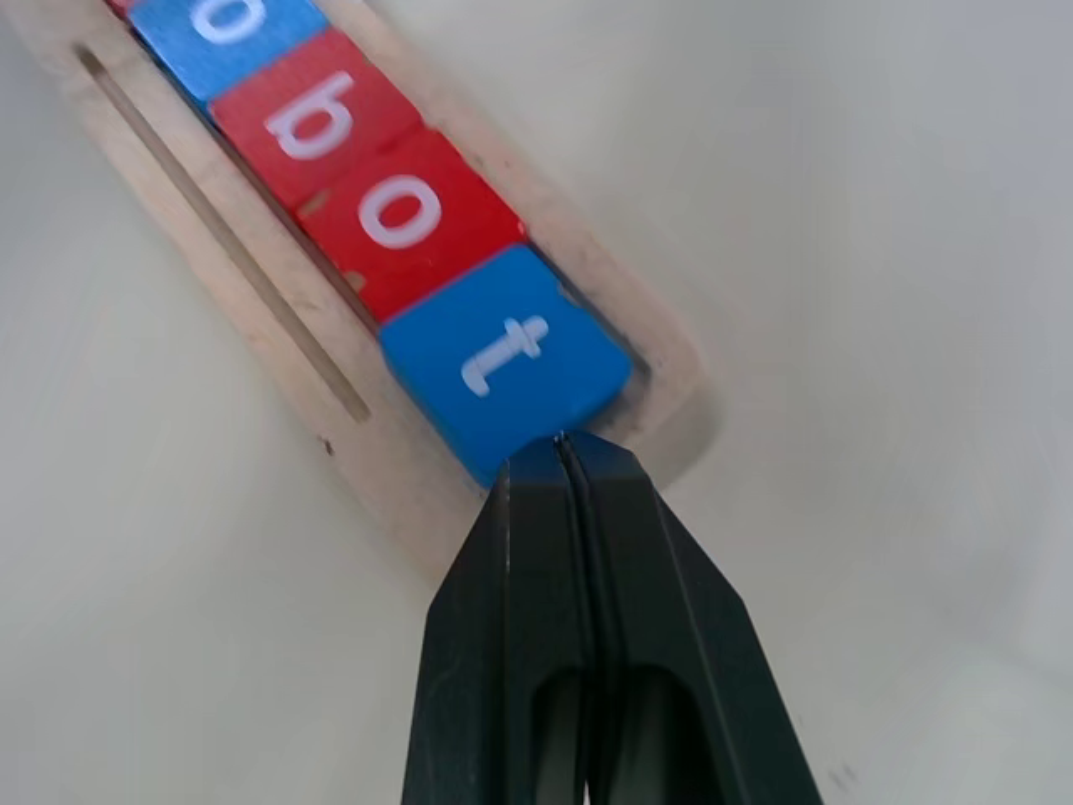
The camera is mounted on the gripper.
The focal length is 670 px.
Quick check: width of the red block at column 322, row 109, in centimetres?

3.2

Let me know the depth of the blue block at column 508, row 368. In centimetres, please.

10.9

